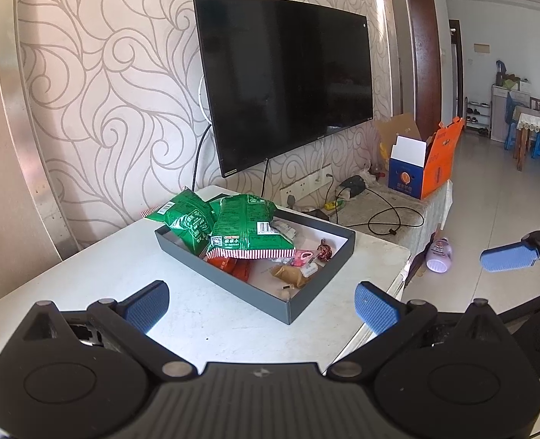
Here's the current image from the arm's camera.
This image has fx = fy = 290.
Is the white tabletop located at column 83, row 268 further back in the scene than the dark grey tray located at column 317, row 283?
Yes.

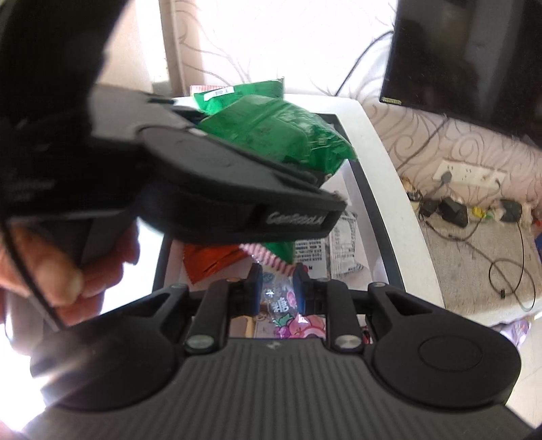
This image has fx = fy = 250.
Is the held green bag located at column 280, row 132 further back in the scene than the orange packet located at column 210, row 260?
No.

